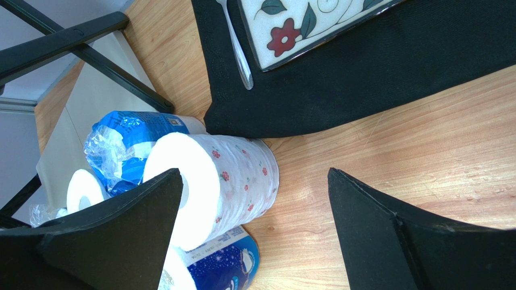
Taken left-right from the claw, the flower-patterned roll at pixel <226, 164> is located 1.0 inches to the left.
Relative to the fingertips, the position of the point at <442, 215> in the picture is lower.
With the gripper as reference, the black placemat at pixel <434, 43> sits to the right.
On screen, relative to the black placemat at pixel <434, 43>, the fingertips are lower.
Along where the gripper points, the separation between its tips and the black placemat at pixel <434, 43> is 4.8 inches.
